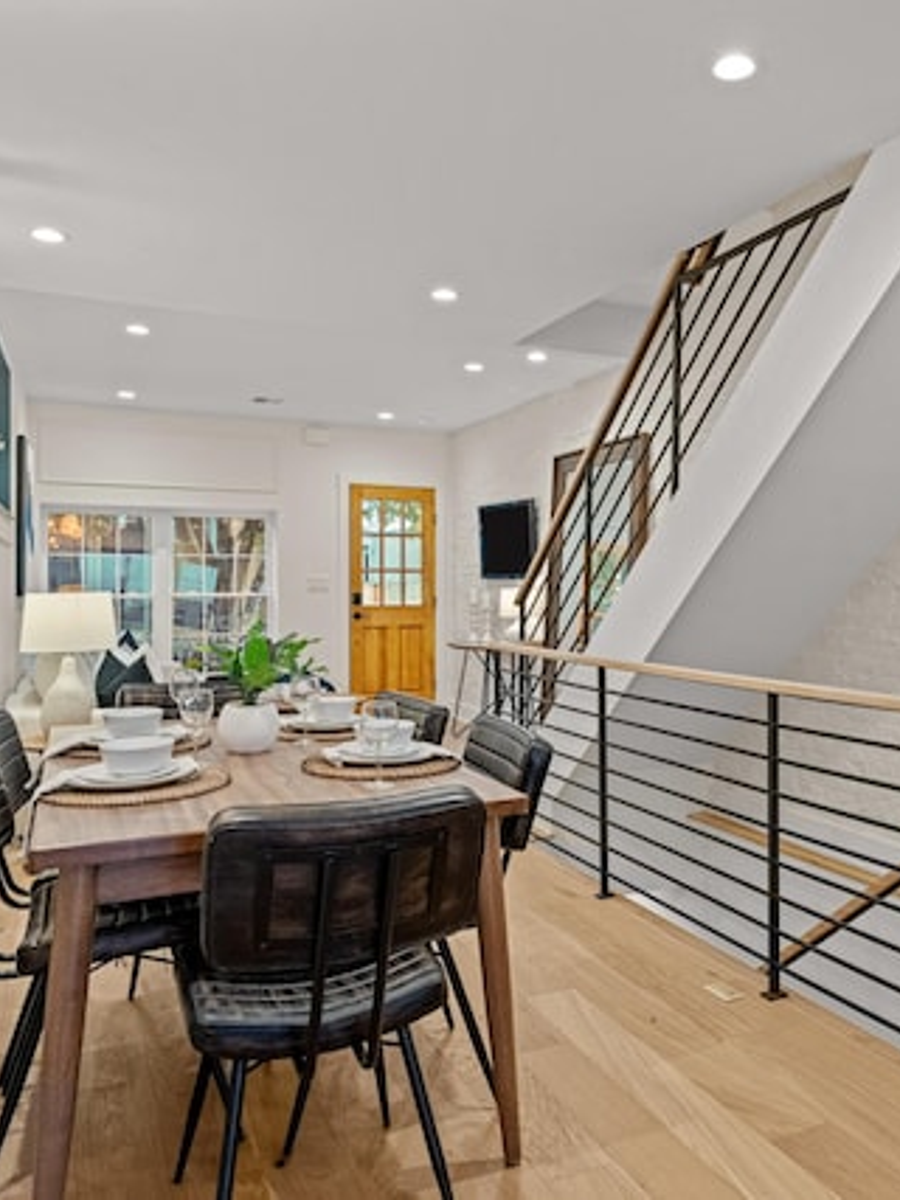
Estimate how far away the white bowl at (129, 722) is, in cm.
236.5
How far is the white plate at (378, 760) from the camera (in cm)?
223.6
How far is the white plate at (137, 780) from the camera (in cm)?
199.2
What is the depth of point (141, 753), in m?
2.029
